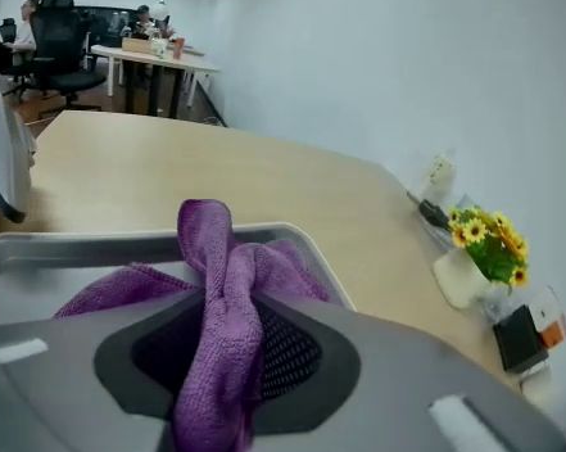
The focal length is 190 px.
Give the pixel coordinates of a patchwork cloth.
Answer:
no patchwork cloth in this image
